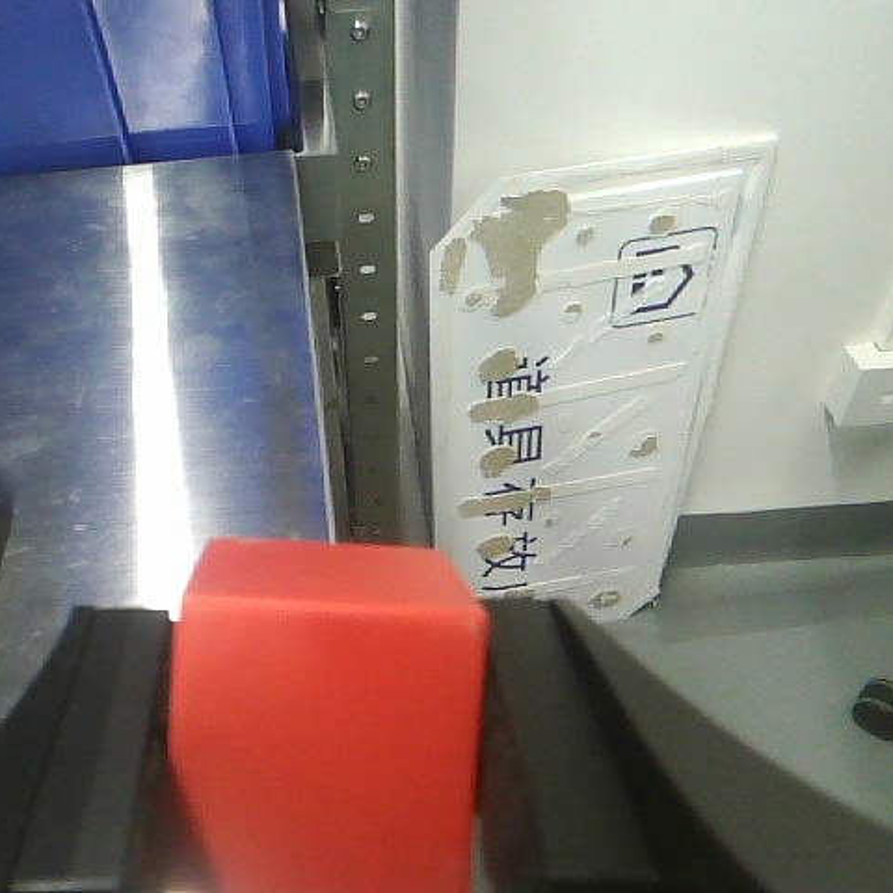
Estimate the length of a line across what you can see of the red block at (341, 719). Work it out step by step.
Actual span: about 3.1 cm
Endpoints: (172, 713), (478, 725)
Apparent span = sqrt((478 - 172)^2 + (725 - 713)^2) = 306 px
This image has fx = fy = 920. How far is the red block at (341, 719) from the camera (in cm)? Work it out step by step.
Distance = focal length * actual span / apparent span = 920 * 3.1 / 306 = 9.3 cm
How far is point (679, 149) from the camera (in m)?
0.80
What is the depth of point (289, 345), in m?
0.41
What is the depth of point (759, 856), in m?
0.07
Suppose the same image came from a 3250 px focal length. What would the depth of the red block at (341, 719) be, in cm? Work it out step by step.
Distance = focal length * actual span / apparent span = 3250 * 3.1 / 306 = 32.9 cm
